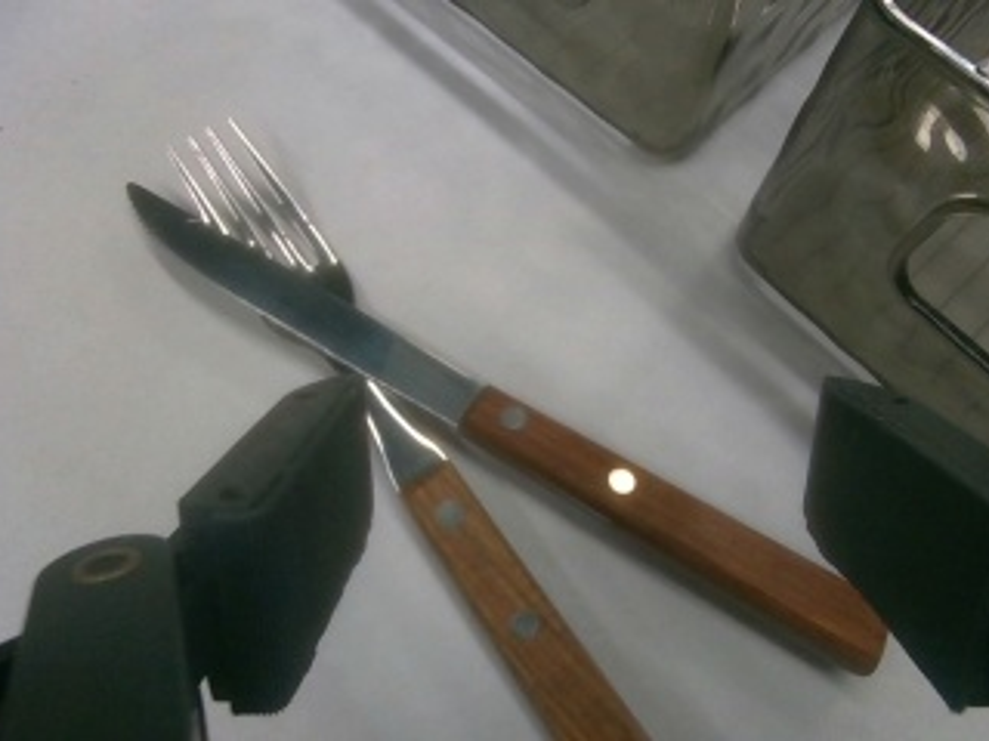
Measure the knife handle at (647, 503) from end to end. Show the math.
Actual span ≈ 9.6 cm
Edges: (476, 399), (882, 646)
Span in the image = √((882 - 476)² + (646 - 399)²) = 475 px
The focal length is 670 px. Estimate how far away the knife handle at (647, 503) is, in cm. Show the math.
Distance = focal length · actual span / span in the image = 670 · 9.6 / 475 = 13.5 cm
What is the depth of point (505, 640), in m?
0.132
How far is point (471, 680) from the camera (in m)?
0.141
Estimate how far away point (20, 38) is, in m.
0.200
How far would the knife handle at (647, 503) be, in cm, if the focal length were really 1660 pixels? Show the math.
Distance = focal length · actual span / span in the image = 1660 · 9.6 / 475 = 33.5 cm
